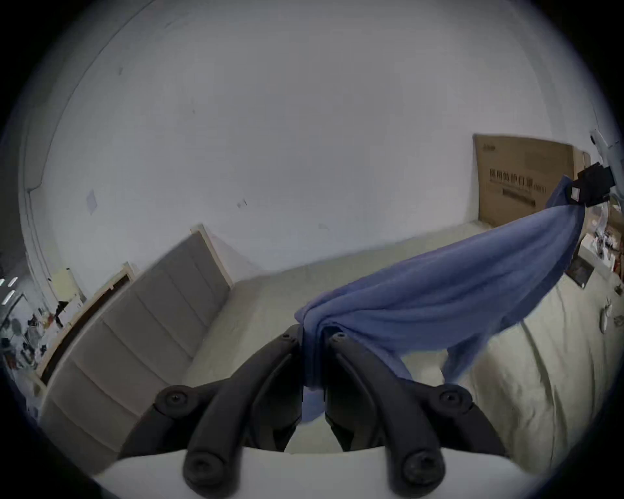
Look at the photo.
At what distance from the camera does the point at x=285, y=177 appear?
approximately 29.7 in
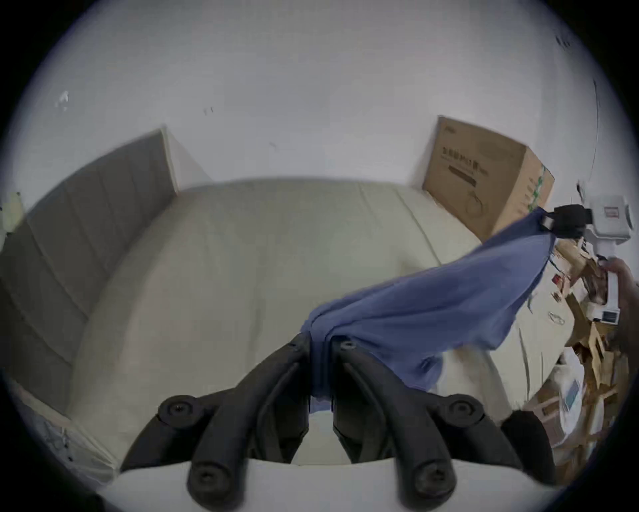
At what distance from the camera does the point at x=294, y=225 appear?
approximately 23.0 in
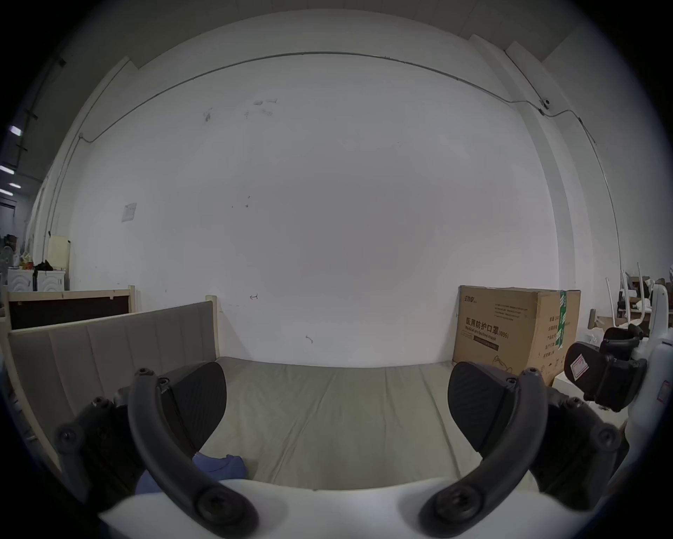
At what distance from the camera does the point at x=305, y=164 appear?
approximately 43.7 in
